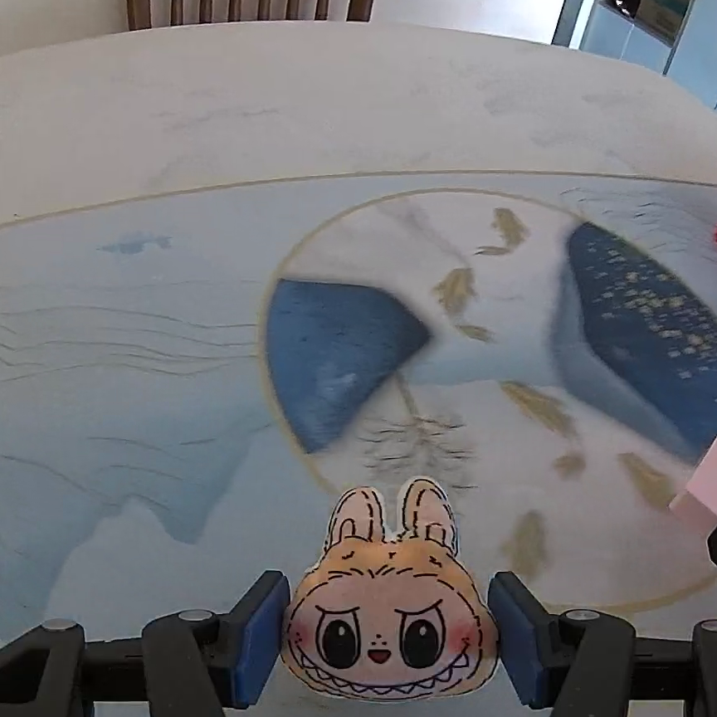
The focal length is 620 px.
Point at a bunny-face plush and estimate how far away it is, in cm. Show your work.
Pixel: (387, 619)
Endpoints: (290, 602), (473, 582)
Apparent size = √((473 - 290)² + (602 - 582)²) = 184 px
Actual size ≈ 4.1 cm
Distance = focal length × actual size / apparent size = 620 × 4.1 / 184 = 13.8 cm
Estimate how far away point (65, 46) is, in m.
0.422
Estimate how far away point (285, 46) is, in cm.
44.8
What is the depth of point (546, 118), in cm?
43.3
